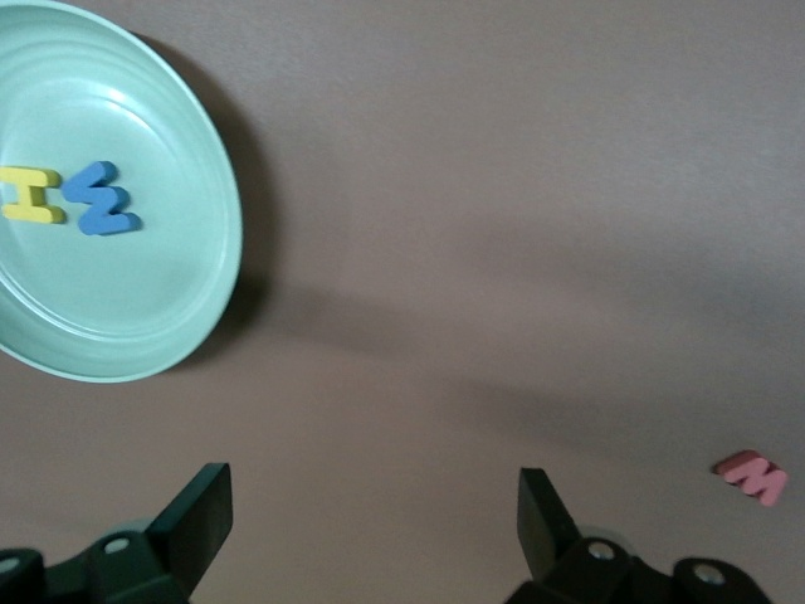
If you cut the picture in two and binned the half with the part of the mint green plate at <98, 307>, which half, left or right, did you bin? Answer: Left
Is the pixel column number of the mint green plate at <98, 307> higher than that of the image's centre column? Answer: No
